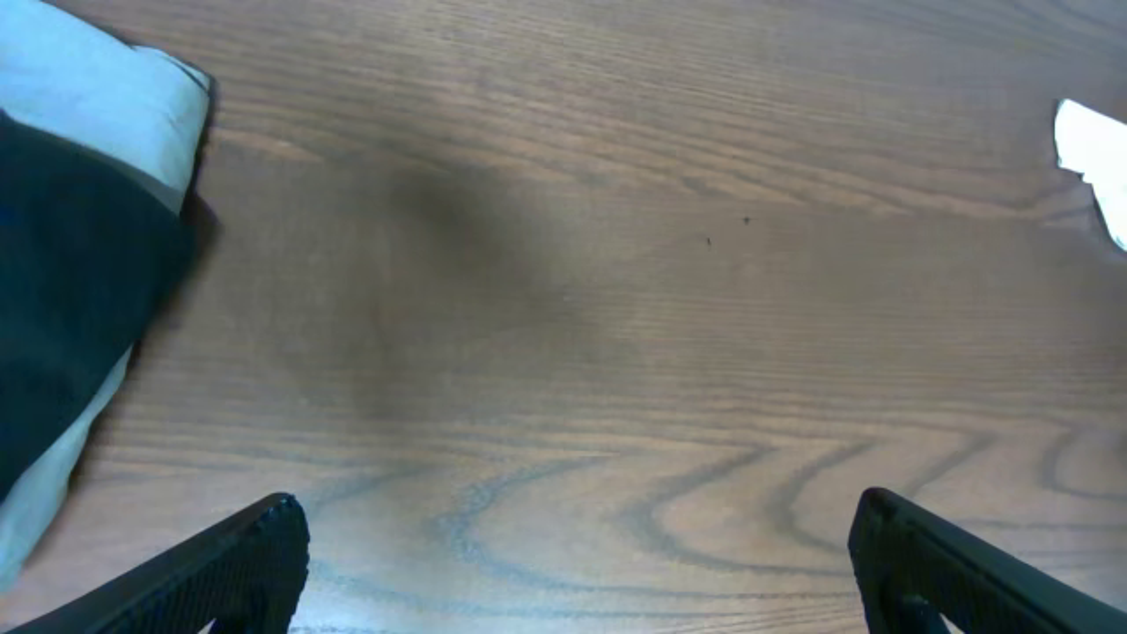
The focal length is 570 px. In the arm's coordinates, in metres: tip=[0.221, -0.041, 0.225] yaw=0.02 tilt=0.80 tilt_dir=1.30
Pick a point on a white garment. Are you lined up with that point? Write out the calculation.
White garment: at (99, 90)
Spot straight below the gripper: (444, 501)
Error right in the image ≈ -0.184 m
Error up in the image ≈ 0.191 m
Image right, in the arm's axes = (cos(yaw), sin(yaw)) = (cos(0.02), sin(0.02)) = (1.000, 0.020)
Image up, in the arm's axes = (-sin(yaw), cos(yaw)) = (-0.020, 1.000)
Move = error right × image right + error up × image up = -0.184 × (1.000, 0.020) + 0.191 × (-0.020, 1.000) = (-0.188, 0.187) m
Target = tip + move = (0.221, -0.041) + (-0.188, 0.187) = (0.033, 0.146) m
Length of the move = √((-0.188)² + 0.187²) = 0.265 m
Lined up (within 0.02 m)? 0.265 ≥ 0.02, so no
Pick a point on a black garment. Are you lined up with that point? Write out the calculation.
Black garment: at (95, 245)
Spot straight below the gripper: (444, 501)
Error right in the image ≈ -0.159 m
Error up in the image ≈ 0.102 m
Image right, in the arm's axes = (cos(yaw), sin(yaw)) = (cos(0.02), sin(0.02)) = (1.000, 0.020)
Image up, in the arm's axes = (-sin(yaw), cos(yaw)) = (-0.020, 1.000)
Move = error right × image right + error up × image up = -0.159 × (1.000, 0.020) + 0.102 × (-0.020, 1.000) = (-0.161, 0.099) m
Target = tip + move = (0.221, -0.041) + (-0.161, 0.099) = (0.060, 0.058) m
Length of the move = √((-0.161)² + 0.099²) = 0.189 m
Lined up (within 0.02 m)? 0.189 ≥ 0.02, so no
